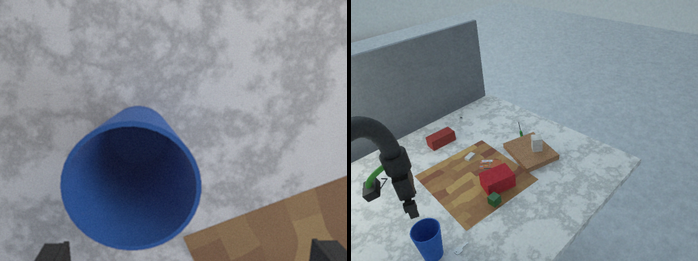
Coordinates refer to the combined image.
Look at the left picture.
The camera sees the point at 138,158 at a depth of 0.29 meters.
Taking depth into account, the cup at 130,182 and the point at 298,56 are 0.18 meters apart.
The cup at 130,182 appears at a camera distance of 0.26 meters.
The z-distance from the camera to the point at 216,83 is 0.28 meters.
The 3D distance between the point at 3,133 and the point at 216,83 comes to 0.20 meters.
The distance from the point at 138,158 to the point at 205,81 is 0.09 meters.
